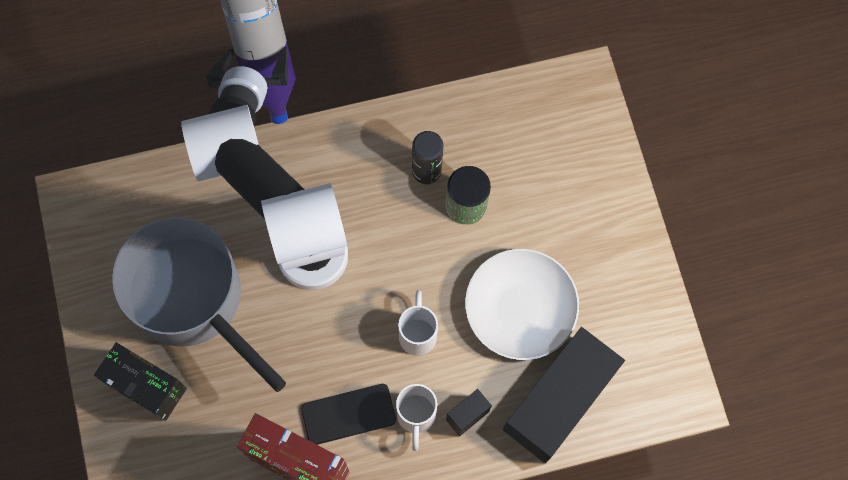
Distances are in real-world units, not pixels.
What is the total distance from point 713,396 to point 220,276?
2.870 feet

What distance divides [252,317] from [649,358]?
689mm

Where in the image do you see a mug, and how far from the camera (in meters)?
(418, 328), 2.131 meters

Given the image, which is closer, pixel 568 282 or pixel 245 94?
pixel 245 94

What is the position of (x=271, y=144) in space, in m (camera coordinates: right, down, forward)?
(-0.275, -0.172, 2.227)

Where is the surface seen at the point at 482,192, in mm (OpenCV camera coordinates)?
(99, -80, 2091)

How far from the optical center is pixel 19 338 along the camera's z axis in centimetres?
273.8

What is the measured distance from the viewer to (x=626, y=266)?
7.125 ft

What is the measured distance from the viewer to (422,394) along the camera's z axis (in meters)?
2.08

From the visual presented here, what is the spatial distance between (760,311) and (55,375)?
1.58 m

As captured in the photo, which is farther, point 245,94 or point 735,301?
point 735,301

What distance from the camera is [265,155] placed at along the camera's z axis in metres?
1.81

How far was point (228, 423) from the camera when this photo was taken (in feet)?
6.84

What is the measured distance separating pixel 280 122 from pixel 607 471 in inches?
43.06

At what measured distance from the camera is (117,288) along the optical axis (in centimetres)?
204.8

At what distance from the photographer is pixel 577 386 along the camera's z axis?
6.617ft

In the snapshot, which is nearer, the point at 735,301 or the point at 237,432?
the point at 237,432

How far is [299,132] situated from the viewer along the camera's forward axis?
2.23m
